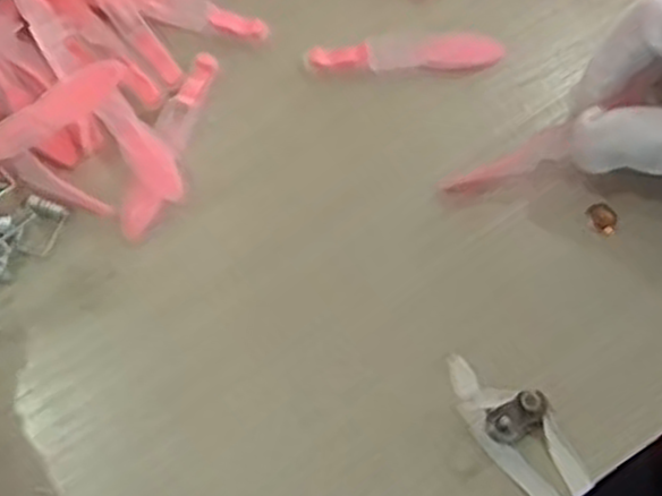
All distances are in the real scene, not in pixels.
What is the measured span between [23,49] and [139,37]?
0.141 feet

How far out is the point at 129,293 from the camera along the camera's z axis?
0.331m

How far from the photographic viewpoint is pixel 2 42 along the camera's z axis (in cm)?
32.7

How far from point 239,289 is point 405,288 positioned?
0.199 ft

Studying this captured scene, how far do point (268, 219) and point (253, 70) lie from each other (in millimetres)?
59

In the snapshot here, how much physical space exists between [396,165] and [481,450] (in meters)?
0.109

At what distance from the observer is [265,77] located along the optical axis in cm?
35.0

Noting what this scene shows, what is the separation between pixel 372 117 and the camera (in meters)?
0.346

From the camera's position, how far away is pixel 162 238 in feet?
1.106

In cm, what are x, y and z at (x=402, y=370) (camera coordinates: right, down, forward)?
(2.6, 4.4, 32.3)

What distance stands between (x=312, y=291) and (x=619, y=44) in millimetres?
136

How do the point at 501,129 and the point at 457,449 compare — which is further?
the point at 501,129

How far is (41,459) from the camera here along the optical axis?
31.3cm

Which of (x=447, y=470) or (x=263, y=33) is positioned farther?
(x=263, y=33)

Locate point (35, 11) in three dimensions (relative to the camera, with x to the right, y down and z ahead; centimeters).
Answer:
(-10.7, -8.6, 32.7)

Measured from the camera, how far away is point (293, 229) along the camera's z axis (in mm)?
337

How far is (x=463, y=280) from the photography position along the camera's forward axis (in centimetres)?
33.0

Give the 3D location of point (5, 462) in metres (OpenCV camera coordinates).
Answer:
(-0.112, 0.074, 0.311)

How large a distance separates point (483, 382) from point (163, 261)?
0.125m

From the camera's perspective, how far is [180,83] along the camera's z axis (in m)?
0.346
